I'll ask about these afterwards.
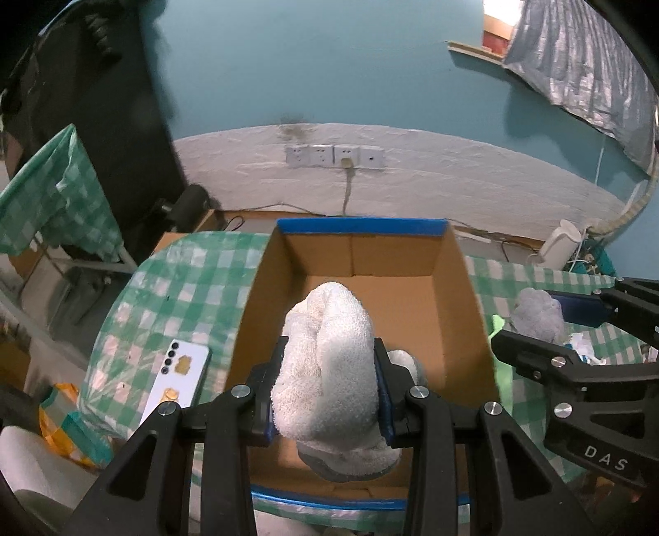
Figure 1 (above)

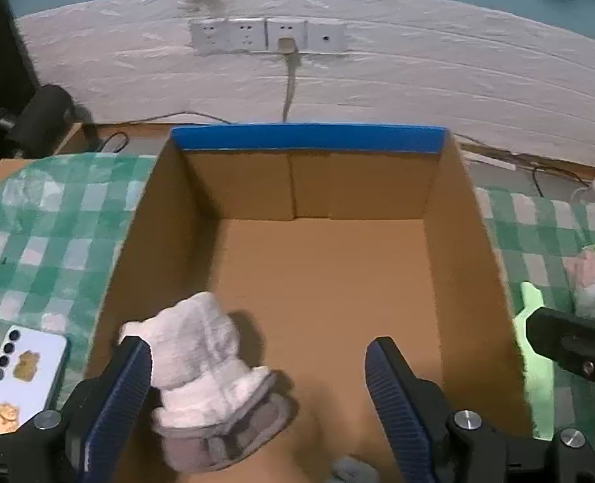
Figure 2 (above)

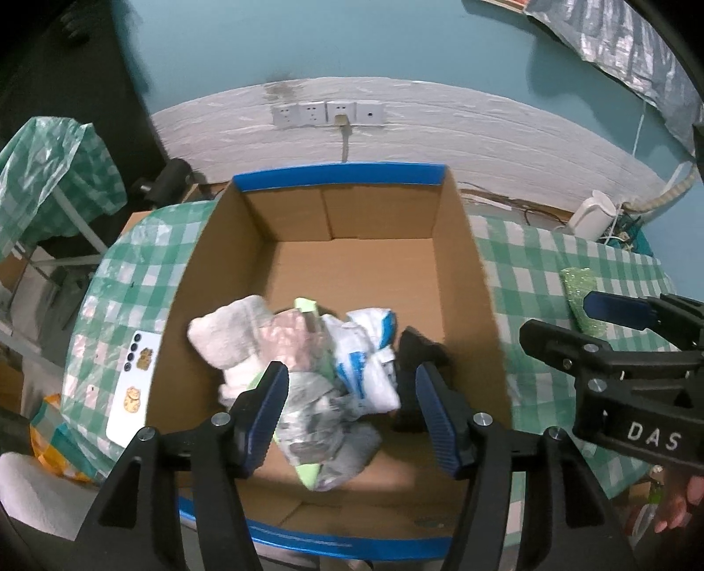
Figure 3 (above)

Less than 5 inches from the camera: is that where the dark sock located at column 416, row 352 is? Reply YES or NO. NO
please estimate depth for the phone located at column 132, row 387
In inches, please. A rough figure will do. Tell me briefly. I'd say 9 inches.
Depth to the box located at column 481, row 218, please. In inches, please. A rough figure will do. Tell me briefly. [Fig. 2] Estimated at 9 inches.
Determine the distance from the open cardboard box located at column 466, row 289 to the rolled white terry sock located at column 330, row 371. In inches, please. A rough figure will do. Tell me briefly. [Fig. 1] Close to 8 inches.
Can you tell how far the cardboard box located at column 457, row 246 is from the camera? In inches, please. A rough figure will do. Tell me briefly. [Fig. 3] Its depth is about 8 inches.
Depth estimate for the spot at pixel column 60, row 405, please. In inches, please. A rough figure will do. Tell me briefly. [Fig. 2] Close to 10 inches.
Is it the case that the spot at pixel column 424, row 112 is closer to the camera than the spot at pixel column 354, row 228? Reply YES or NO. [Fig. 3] NO
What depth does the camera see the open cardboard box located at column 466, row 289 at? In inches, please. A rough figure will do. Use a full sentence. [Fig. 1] The camera is 9 inches from the open cardboard box located at column 466, row 289.
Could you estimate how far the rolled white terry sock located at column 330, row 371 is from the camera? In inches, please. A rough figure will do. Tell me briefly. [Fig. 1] About 3 inches from the camera.
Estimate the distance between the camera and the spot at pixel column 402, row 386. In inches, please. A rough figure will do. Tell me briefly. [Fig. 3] It's 8 inches away.
